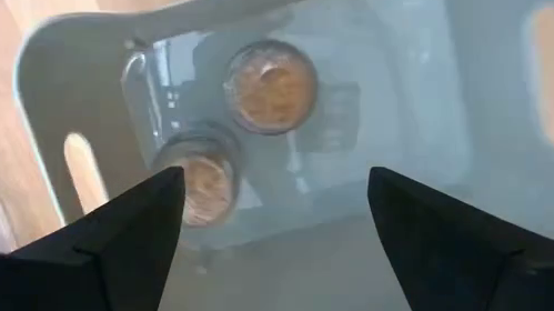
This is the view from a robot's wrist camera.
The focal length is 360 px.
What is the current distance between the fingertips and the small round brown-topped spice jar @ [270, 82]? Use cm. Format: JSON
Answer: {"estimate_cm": 5}
